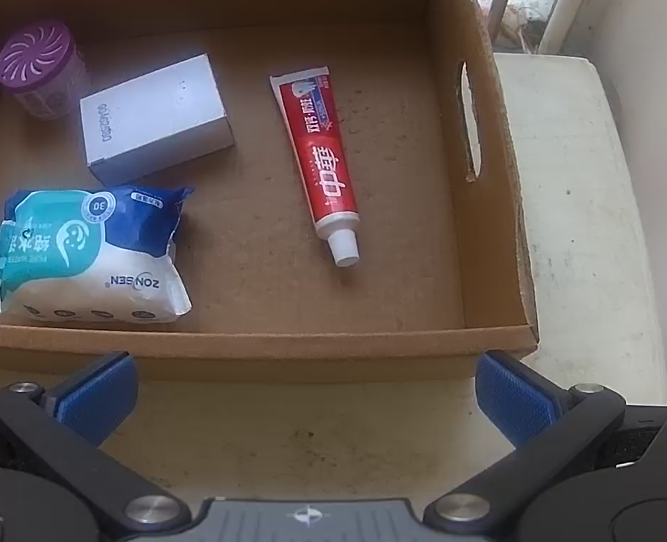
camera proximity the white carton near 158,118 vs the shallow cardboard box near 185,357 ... The shallow cardboard box
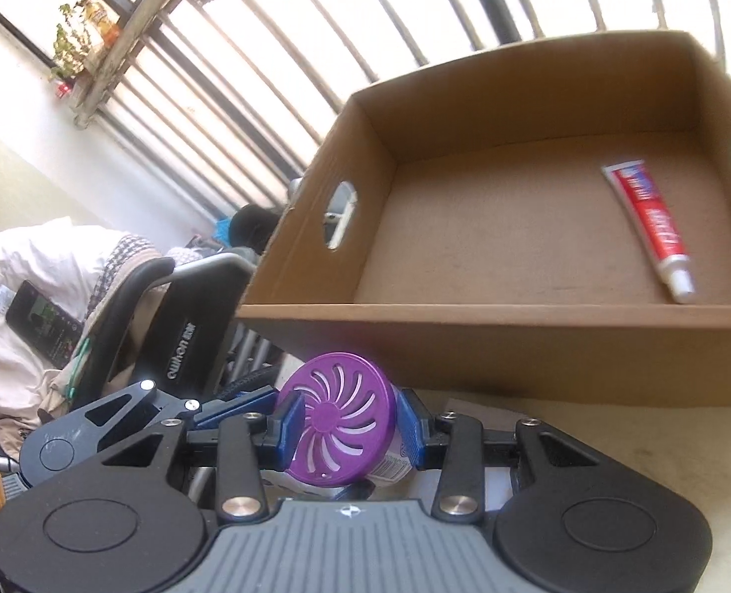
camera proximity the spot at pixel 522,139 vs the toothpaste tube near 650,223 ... The toothpaste tube near 650,223
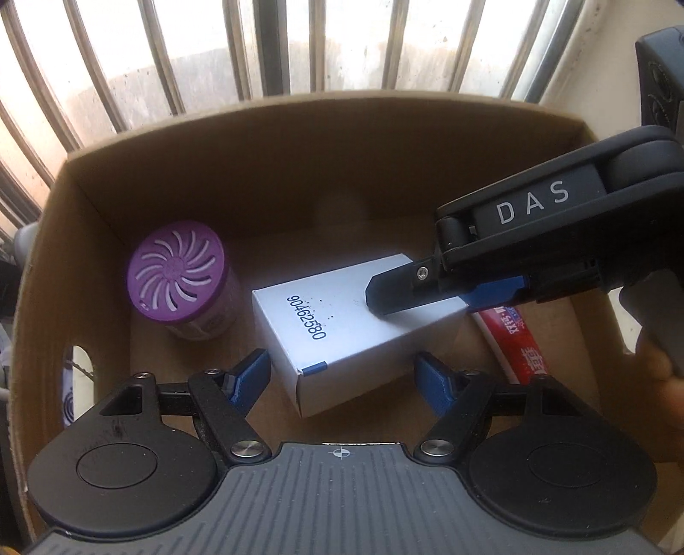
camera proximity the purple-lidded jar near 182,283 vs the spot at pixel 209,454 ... The spot at pixel 209,454
